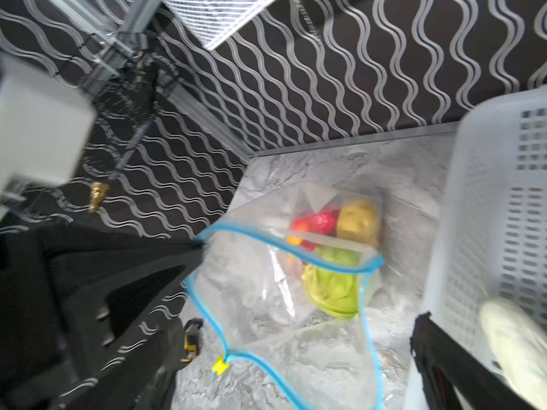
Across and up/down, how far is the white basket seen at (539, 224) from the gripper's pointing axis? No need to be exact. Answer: Move the gripper 0.27 meters to the right and 0.05 meters down.
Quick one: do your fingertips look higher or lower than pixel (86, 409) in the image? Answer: The fingertips are higher in the image.
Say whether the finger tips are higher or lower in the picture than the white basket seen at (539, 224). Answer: In the picture, the finger tips appear lower than the white basket seen at (539, 224).
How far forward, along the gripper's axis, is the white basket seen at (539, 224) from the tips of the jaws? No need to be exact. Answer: 0.15 meters or so.
